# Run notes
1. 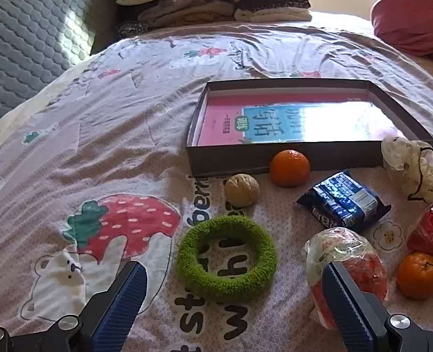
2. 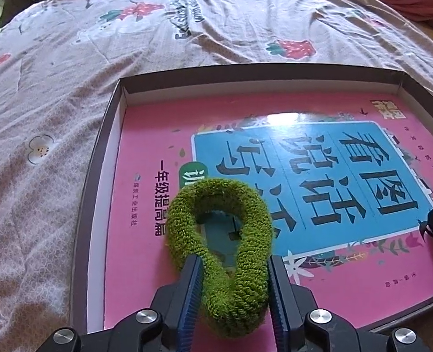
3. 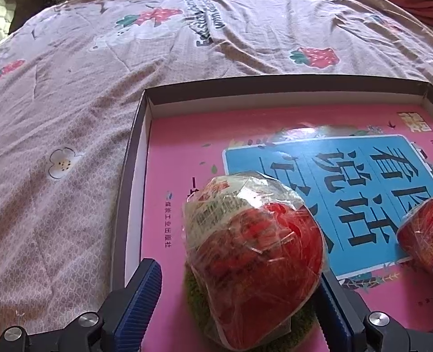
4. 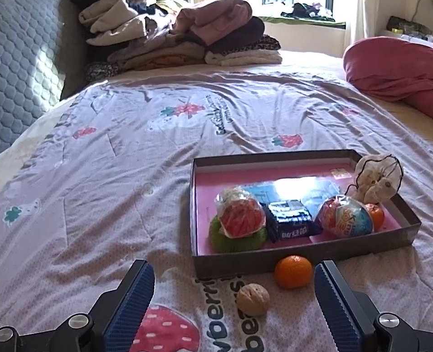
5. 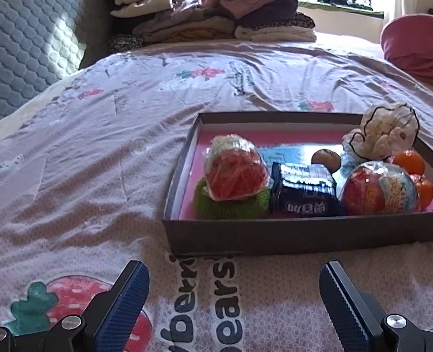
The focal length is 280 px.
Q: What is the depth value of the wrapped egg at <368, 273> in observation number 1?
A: approx. 14.1 centimetres
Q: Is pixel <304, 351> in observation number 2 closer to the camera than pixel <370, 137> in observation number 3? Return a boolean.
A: true
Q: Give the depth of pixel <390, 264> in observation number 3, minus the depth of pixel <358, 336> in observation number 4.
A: 7.1 centimetres
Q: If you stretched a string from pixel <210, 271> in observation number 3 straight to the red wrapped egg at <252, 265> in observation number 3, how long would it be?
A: approx. 1.6 centimetres
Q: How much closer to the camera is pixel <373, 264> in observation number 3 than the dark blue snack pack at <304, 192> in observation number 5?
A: 8.7 centimetres
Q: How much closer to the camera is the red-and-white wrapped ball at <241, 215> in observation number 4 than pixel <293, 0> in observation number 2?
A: 15.7 centimetres
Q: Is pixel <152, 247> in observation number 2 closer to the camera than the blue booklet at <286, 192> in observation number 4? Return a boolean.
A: true
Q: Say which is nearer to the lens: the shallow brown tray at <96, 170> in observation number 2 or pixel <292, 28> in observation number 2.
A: the shallow brown tray at <96, 170> in observation number 2
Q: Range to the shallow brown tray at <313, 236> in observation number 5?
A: approx. 19.8 centimetres
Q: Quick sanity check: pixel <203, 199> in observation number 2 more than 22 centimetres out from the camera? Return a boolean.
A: false
